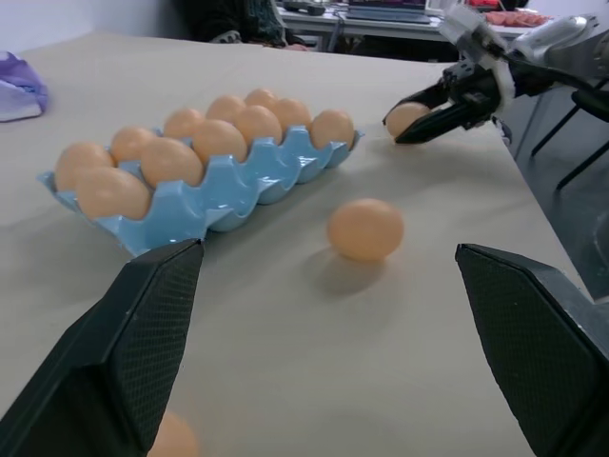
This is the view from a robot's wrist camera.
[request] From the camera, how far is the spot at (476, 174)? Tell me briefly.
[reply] It's roughly 0.352 m from the lens.
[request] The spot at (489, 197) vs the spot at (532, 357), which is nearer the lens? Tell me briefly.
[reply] It looks like the spot at (532, 357) is nearer.
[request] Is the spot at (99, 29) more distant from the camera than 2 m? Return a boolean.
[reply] false
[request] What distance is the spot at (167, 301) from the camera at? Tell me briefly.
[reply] Roughly 0.077 m from the viewpoint.
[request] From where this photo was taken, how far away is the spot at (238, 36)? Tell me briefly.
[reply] About 1.130 m.
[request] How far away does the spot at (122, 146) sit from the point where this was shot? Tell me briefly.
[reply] Looks like 0.268 m.
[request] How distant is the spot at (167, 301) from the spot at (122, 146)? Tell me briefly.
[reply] roughly 0.229 m
